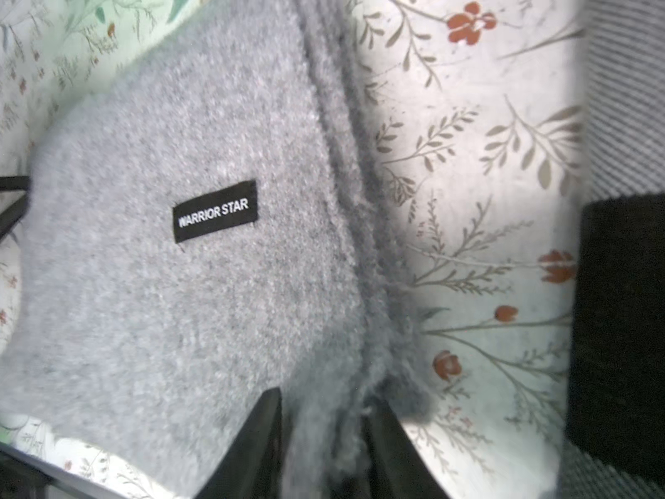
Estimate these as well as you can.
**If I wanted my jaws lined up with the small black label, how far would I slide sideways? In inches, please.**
1.9 to the left

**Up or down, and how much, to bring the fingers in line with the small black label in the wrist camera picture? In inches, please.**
1.7 up

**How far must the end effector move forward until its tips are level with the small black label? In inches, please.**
2.3

